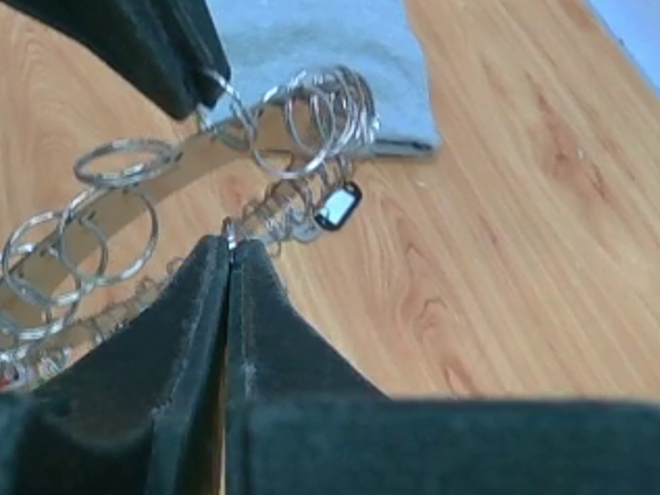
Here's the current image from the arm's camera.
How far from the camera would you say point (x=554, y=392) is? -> Around 0.529 meters.
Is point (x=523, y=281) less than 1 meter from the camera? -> yep
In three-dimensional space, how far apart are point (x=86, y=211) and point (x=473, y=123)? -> Around 0.494 meters, point to point.
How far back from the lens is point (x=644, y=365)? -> Approximately 0.568 meters.
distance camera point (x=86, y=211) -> Roughly 0.181 meters.
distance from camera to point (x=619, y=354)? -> Somewhere near 0.566 meters.
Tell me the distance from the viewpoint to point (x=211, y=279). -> The camera is 0.120 meters from point (x=211, y=279).
